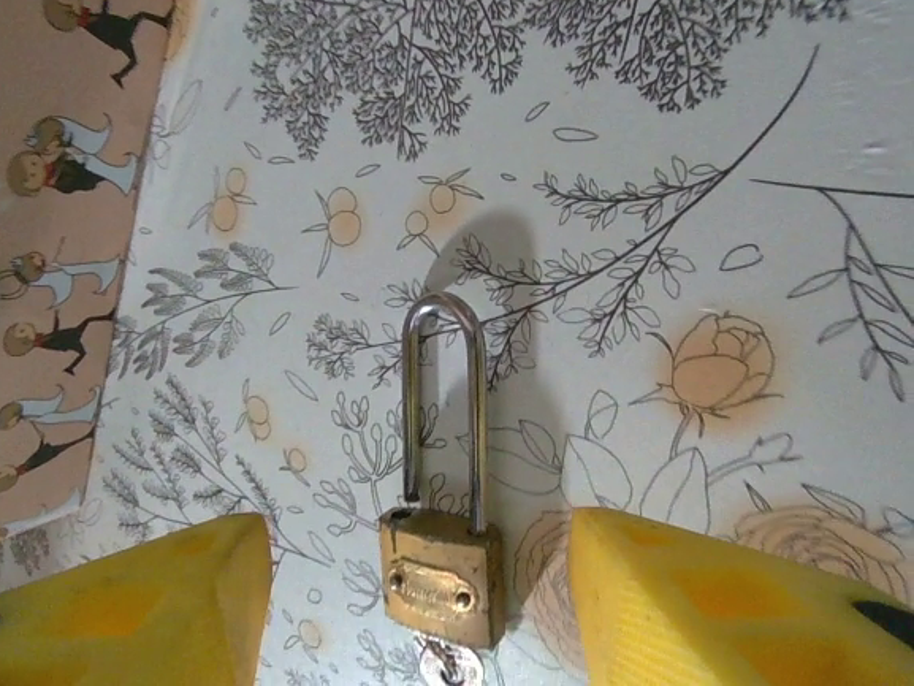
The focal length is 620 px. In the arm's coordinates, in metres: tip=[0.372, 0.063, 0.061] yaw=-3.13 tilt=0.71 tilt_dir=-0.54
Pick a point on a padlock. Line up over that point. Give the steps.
Padlock: at (441, 579)
Where the gripper would land: (553, 451)
Error right in the picture ~ -0.022 m
Error up in the picture ~ -0.031 m
Picture right, in the arm's axes = (cos(yaw), sin(yaw)) = (cos(-3.13), sin(-3.13)) = (-1.000, -0.012)
Picture up, in the arm's axes = (-sin(yaw), cos(yaw)) = (0.012, -1.000)
Move = error right * picture right + error up * picture up = -0.022 * (-1.000, -0.012) + (-0.031) * (0.012, -1.000) = (0.022, 0.031) m
New position = tip + move = (0.372, 0.063) + (0.022, 0.031) = (0.394, 0.094) m
Distance to move = sqrt(0.022**2 + 0.031**2) = 0.038 m
Lined up before moving (within 0.02 m)? 0.038 >= 0.02, so no
